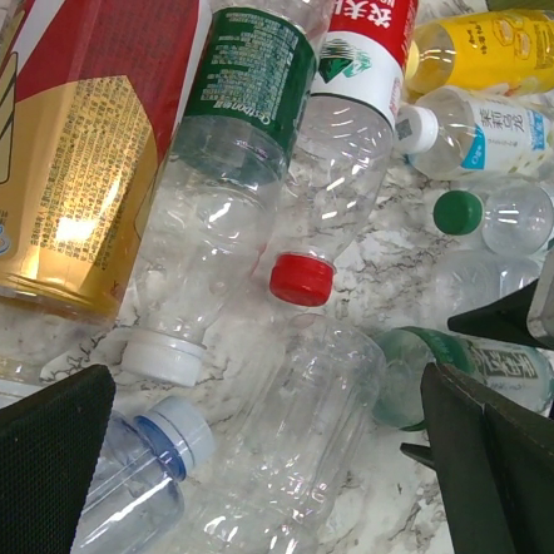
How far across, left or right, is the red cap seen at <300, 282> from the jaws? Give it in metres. About 0.012 metres to the right.
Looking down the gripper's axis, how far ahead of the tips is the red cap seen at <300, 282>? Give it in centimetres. 10.3 centimetres ahead.
